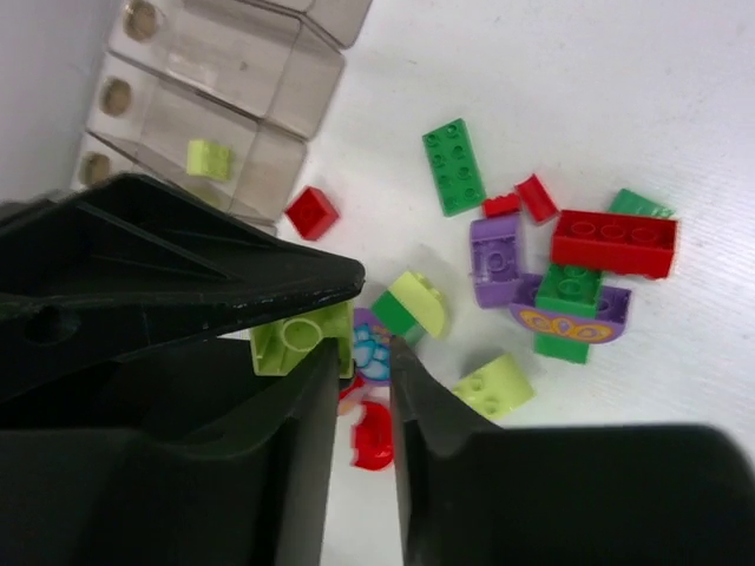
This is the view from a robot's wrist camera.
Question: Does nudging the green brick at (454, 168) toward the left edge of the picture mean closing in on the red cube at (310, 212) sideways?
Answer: Yes

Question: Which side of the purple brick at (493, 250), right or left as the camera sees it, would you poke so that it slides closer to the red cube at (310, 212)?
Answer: Right

